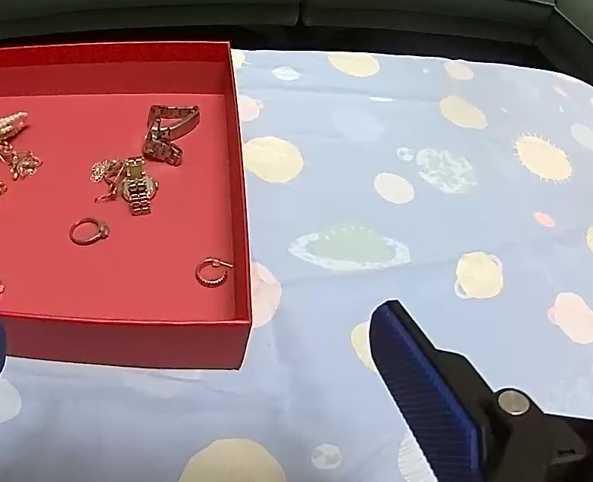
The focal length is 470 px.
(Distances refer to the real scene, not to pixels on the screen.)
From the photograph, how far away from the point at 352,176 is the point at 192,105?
13.9cm

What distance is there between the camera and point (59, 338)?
185 mm

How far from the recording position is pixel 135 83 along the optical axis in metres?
0.345

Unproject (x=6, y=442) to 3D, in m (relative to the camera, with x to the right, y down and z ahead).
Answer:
(-0.128, 0.103, 0.175)

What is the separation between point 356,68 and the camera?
0.422 meters

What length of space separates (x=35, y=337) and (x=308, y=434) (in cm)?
13.4

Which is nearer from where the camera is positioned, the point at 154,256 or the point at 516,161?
the point at 154,256

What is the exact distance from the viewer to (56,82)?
32.9 cm

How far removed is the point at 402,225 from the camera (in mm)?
304

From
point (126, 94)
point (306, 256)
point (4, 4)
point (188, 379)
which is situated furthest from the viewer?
point (4, 4)

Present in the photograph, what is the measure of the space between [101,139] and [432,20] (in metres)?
0.910

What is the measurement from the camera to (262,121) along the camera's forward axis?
1.151ft

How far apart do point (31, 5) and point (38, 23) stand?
5.6cm

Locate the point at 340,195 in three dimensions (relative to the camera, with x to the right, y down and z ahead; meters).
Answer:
(0.030, -0.029, 0.312)

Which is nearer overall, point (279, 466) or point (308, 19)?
point (279, 466)

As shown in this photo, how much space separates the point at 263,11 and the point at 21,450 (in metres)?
0.943

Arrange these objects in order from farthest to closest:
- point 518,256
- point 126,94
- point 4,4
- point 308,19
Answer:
1. point 308,19
2. point 4,4
3. point 126,94
4. point 518,256

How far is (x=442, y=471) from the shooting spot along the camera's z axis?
82 mm

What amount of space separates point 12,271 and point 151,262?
0.083 m

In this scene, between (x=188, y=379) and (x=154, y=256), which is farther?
(x=154, y=256)

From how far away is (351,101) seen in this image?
38.6 cm

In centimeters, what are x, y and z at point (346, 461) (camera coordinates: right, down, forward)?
(2.8, 10.4, 20.4)

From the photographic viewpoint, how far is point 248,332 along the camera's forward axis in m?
0.194
